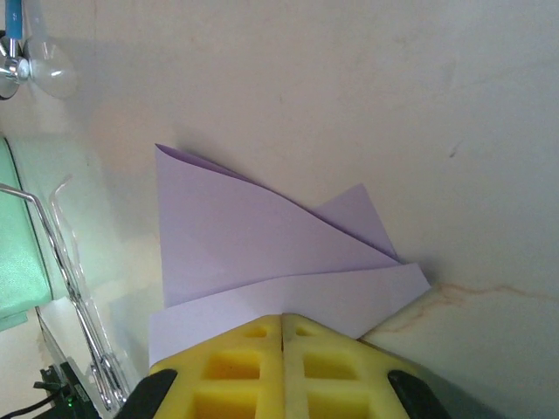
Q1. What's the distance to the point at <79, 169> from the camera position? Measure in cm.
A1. 21.1

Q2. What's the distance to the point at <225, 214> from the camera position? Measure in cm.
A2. 9.9

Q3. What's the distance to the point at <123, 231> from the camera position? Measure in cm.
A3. 17.7

